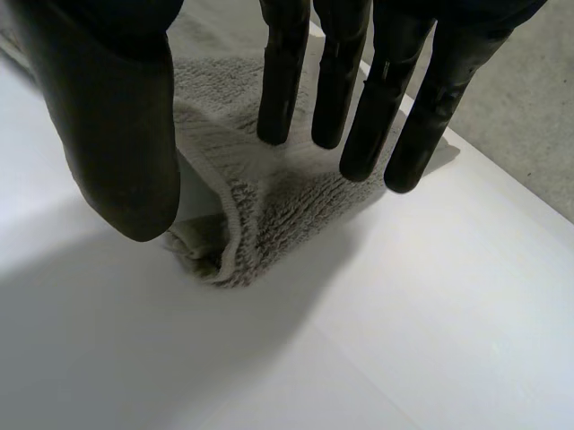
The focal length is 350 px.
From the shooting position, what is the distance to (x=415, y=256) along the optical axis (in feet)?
0.816

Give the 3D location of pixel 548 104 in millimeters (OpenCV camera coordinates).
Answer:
(382, -156, 505)

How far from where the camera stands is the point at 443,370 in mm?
201

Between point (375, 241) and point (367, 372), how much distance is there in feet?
0.288

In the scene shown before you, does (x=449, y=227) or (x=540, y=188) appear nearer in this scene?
(x=449, y=227)

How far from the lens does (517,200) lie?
0.459m

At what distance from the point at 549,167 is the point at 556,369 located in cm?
40.1

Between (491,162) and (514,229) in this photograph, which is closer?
(514,229)

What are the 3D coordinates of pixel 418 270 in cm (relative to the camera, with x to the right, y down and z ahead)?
(9.2, 4.0, 24.2)

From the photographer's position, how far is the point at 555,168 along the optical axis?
20.72 inches

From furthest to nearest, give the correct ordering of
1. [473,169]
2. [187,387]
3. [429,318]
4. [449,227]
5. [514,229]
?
[473,169] → [514,229] → [449,227] → [429,318] → [187,387]

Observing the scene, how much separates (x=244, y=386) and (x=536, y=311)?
9.93 inches

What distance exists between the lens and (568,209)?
1.756 feet

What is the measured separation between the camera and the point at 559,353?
0.830 feet

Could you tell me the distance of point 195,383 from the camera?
0.468ft

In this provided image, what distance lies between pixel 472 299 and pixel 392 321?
84mm

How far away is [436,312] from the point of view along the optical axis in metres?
0.227

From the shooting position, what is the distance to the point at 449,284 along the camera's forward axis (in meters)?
0.249

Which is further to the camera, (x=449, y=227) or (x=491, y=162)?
(x=491, y=162)

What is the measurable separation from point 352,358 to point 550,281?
25.1 centimetres

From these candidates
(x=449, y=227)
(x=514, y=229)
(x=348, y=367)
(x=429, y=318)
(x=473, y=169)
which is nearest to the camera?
(x=348, y=367)

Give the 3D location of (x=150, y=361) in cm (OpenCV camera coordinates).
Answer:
(-5.4, 6.0, 14.1)

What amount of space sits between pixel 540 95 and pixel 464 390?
1.607ft
